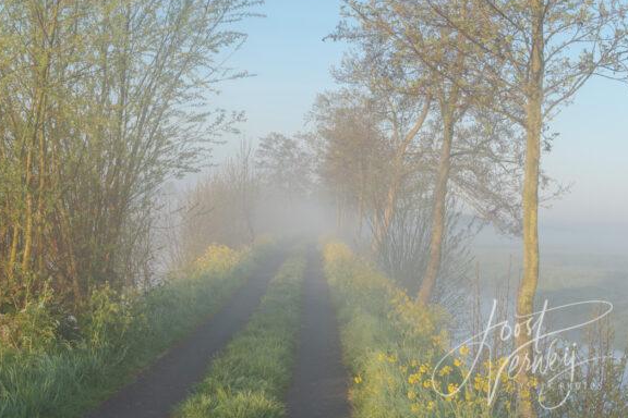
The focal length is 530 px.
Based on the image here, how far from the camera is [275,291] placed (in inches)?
646

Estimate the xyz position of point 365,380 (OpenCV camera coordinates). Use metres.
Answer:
(0.79, 2.62, 8.07)

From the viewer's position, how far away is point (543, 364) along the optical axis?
7.47 m

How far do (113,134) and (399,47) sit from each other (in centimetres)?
546

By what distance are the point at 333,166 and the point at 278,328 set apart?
2025 cm

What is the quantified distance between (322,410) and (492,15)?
6208 mm

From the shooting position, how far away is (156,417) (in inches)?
262

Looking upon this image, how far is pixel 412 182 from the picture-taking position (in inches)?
880

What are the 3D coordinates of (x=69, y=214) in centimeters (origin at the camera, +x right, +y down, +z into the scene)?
(-437, 11, 931)

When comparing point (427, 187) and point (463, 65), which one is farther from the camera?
point (427, 187)

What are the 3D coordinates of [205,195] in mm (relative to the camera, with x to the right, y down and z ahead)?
(-5673, -710, 27414)

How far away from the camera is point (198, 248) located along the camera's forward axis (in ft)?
81.6

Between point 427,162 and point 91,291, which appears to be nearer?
point 91,291

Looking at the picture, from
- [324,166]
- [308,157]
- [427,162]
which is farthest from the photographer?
[308,157]

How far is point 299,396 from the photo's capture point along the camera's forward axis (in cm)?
781

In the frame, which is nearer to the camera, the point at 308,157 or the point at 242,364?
the point at 242,364

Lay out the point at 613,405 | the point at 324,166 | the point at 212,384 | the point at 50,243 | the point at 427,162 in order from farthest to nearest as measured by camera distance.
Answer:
the point at 324,166
the point at 427,162
the point at 50,243
the point at 212,384
the point at 613,405

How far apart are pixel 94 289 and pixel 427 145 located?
1447 cm

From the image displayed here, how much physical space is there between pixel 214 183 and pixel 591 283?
2891cm

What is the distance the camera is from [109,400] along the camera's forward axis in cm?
718

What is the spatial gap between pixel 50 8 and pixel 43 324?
4.98m

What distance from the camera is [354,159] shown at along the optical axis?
26.3 m

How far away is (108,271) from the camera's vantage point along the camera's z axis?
33.4 feet
